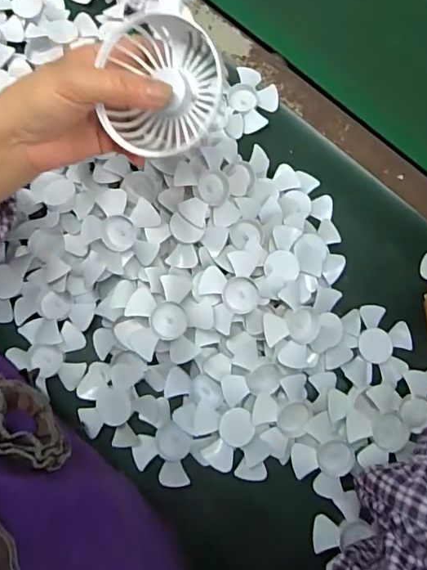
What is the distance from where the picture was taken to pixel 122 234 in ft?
1.357

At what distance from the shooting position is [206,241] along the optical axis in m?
0.417

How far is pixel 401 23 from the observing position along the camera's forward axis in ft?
1.721

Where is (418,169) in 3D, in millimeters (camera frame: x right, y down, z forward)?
(215, -121, 475)

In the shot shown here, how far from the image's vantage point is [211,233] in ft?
1.368

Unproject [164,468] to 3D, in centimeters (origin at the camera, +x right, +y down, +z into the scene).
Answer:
(-4.2, 15.7, 43.5)

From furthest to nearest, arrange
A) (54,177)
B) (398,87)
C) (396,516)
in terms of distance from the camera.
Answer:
(398,87) > (54,177) > (396,516)

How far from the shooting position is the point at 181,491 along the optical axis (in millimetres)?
423

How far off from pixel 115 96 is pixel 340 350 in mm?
294

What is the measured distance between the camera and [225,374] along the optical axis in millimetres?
417

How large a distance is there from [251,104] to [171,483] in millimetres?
367

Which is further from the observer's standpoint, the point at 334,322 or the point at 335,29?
the point at 335,29

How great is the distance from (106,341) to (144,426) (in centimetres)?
8.2

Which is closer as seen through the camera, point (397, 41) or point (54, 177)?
point (54, 177)

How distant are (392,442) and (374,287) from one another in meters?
0.136

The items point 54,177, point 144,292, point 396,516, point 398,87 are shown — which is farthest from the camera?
point 398,87

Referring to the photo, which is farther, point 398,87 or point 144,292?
point 398,87

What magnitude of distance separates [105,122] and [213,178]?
13.4cm

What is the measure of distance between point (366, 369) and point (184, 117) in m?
0.278

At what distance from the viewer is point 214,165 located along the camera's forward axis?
40.9cm

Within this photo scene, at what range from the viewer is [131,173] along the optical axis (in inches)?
16.60

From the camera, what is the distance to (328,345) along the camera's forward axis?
429 millimetres

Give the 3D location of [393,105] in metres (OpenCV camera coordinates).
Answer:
(0.212, -0.212, 0.528)
